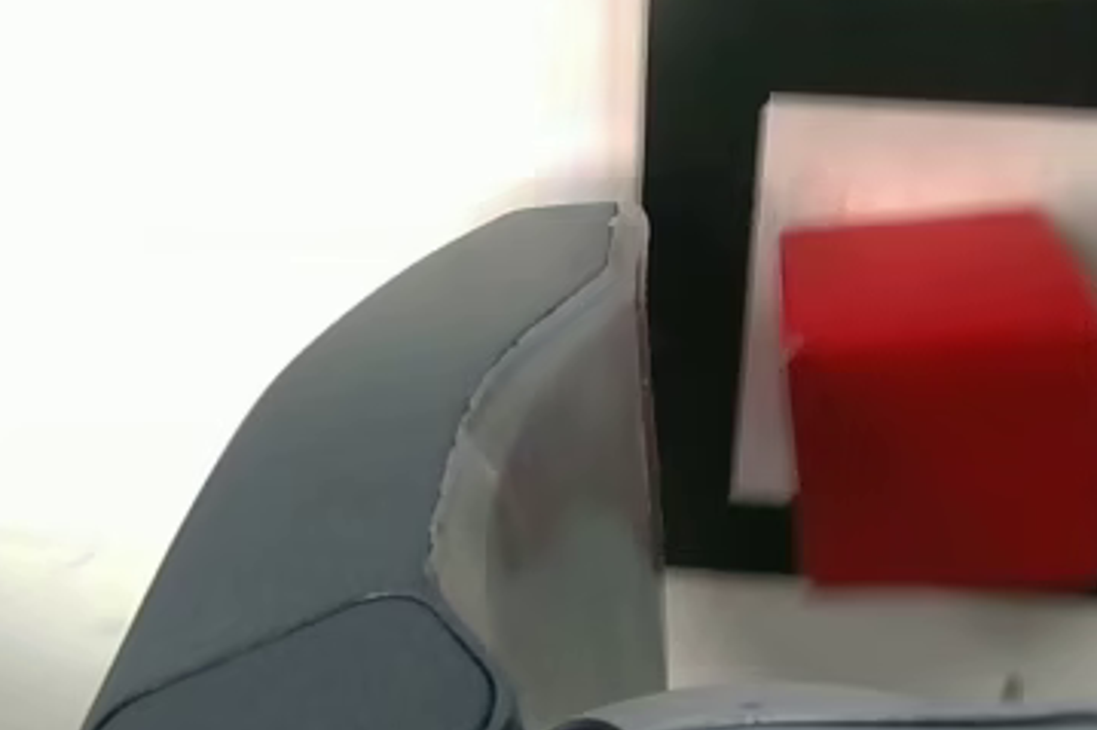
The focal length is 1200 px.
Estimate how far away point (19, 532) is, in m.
0.224
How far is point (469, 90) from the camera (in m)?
0.177
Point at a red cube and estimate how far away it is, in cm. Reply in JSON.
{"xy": [948, 340], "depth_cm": 15.2}
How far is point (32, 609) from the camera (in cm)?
23.3
